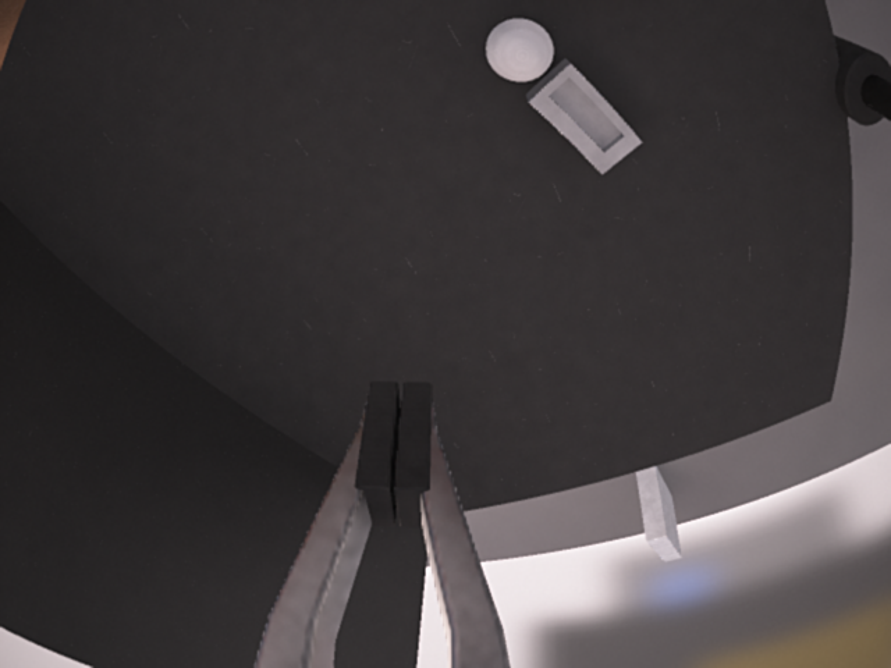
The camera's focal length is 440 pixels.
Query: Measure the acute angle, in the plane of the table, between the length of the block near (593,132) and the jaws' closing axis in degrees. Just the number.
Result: 38
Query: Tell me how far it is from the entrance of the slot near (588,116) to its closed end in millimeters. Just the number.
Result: 9
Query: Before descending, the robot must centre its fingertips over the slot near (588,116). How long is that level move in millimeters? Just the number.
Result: 120
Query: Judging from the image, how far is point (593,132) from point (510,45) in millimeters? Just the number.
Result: 125
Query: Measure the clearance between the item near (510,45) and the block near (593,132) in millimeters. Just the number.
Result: 11
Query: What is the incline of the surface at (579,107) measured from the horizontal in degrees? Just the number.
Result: 0
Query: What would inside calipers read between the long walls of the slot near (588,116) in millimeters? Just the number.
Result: 26
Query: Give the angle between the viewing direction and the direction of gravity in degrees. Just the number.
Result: 47
